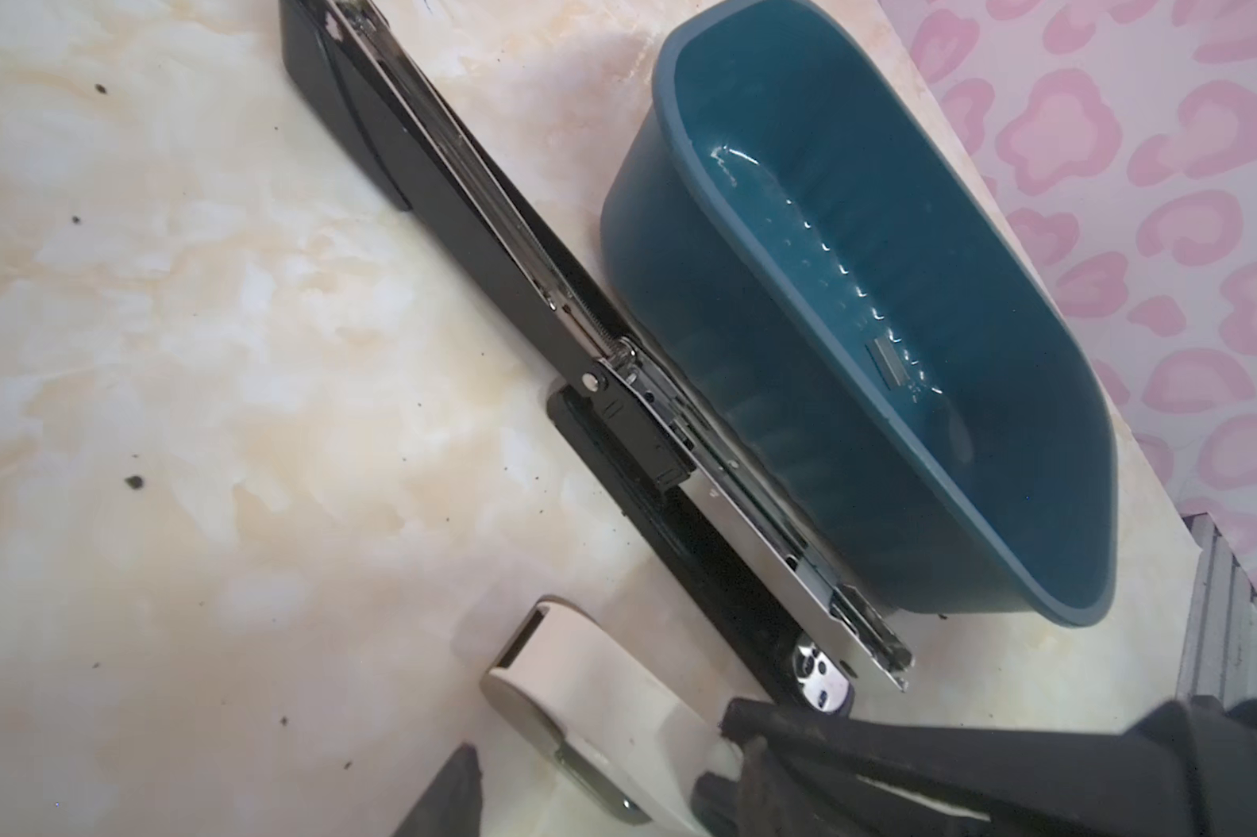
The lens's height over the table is 15.4 centimeters.
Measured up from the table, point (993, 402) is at 2.8 centimeters.
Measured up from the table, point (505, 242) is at 2.7 centimeters.
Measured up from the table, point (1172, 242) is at 6.7 centimeters.
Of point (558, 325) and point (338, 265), point (338, 265) is lower.
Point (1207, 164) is 10.3 centimeters above the table.
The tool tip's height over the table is 6.0 centimeters.
